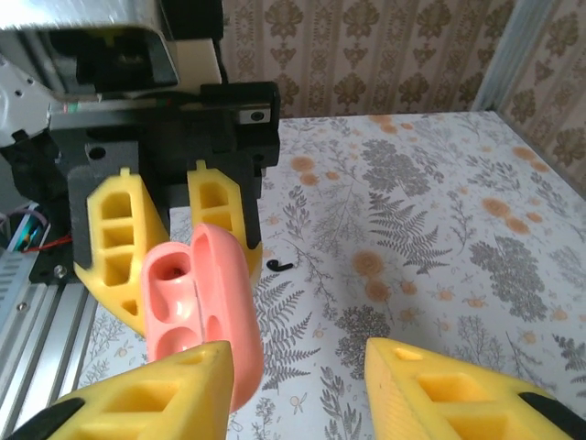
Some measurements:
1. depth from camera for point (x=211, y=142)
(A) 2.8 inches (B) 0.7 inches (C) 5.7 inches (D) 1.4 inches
C
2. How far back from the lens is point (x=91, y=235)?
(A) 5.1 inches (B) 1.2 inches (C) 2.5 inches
A
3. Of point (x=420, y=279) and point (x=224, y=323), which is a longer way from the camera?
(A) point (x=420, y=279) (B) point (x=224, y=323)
A
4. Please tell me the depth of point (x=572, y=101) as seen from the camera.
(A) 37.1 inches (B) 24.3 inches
B
